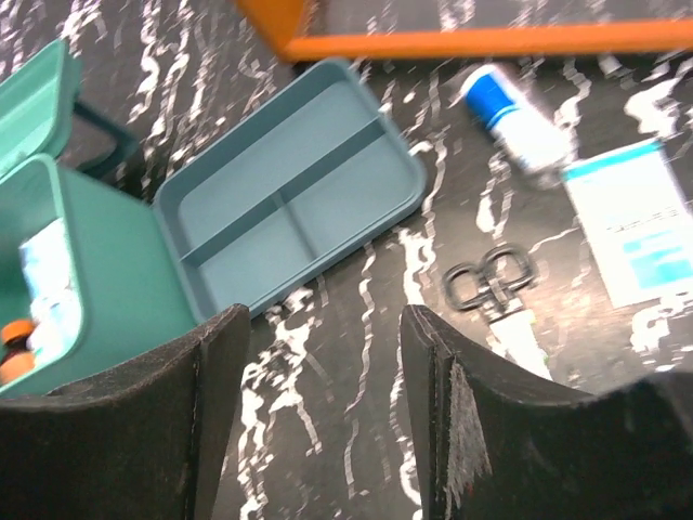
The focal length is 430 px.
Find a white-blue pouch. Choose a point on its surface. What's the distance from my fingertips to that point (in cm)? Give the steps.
Where the fingertips would meet: at (324, 312), depth ≈ 14.9 cm
White-blue pouch: at (624, 192), depth ≈ 28.0 cm
Forward = object depth - fingertip depth = 28.0 - 14.9 = 13.1 cm
Right of the fingertips ≈ 19.2 cm
Down from the fingertips ≈ -6.4 cm
Distance = √(forward² + right² + down²) = √(13.1² + 19.2² + (-6.4)²) = 24.1 cm
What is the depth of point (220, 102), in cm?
42.4
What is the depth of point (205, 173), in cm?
40.0
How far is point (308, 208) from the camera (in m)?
0.362
